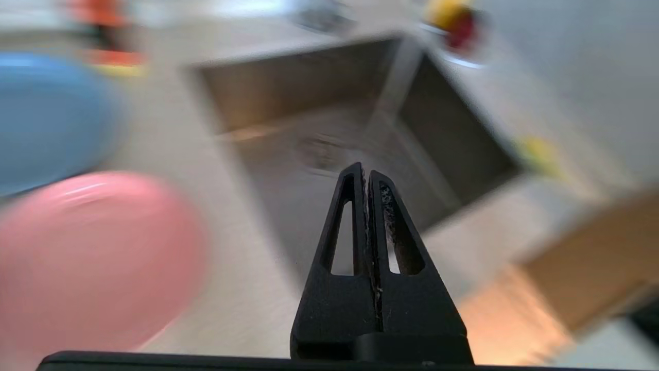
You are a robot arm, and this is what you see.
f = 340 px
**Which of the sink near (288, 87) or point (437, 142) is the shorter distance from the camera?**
sink near (288, 87)

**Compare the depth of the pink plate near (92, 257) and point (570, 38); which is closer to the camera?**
pink plate near (92, 257)

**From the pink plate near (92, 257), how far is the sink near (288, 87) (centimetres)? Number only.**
46

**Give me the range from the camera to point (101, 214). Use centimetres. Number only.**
38

